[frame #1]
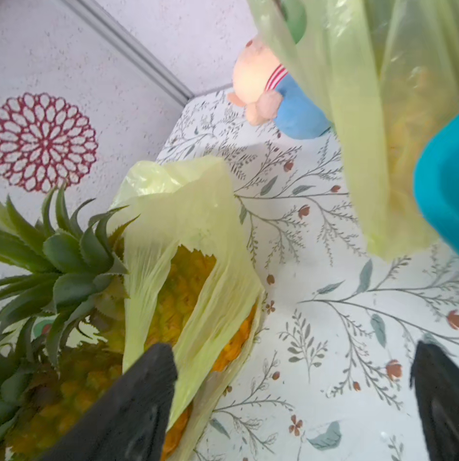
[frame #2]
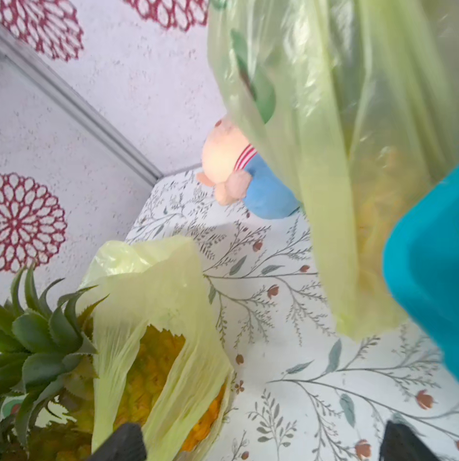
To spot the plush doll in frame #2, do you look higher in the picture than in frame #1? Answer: no
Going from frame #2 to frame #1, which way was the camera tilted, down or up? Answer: down
